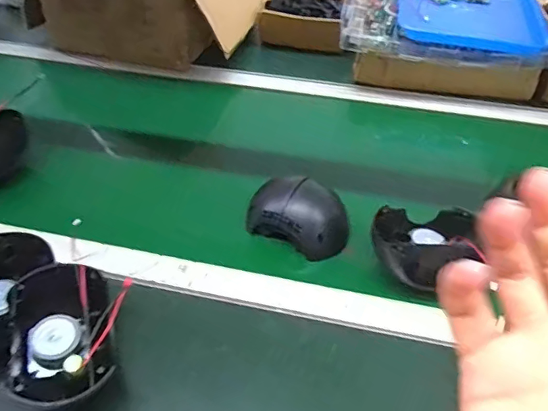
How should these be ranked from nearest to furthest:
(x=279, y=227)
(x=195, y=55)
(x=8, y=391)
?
(x=8, y=391) → (x=279, y=227) → (x=195, y=55)

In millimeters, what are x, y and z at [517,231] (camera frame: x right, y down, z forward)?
(96, 10, 195)

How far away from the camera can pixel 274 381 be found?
1.748 ft

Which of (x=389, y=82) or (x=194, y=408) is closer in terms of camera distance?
(x=194, y=408)

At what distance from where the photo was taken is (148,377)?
1.706 feet

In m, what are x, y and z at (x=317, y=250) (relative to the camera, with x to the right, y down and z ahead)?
(0.052, 0.054, 0.598)

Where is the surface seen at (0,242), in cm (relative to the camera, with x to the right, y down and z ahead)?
(-29.6, 4.0, 53.7)

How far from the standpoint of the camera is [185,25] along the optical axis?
33.94 inches

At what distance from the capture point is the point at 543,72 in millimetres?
823

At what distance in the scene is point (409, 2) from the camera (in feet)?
2.958

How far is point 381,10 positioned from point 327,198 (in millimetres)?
499

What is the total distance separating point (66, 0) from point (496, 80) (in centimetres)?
75.5

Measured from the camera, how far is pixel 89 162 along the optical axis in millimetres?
857

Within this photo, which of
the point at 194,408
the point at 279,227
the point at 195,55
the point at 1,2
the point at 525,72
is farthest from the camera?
the point at 1,2

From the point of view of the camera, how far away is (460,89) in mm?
865

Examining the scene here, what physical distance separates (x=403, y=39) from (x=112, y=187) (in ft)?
1.928

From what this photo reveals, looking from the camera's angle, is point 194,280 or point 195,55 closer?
point 194,280

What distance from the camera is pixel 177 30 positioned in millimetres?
861

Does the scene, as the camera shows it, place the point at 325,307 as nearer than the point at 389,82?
Yes

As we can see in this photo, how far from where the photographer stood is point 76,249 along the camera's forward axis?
58.4cm

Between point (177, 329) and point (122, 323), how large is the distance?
0.183 feet

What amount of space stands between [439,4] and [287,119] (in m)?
0.364

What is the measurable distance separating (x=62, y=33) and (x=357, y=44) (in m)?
0.516
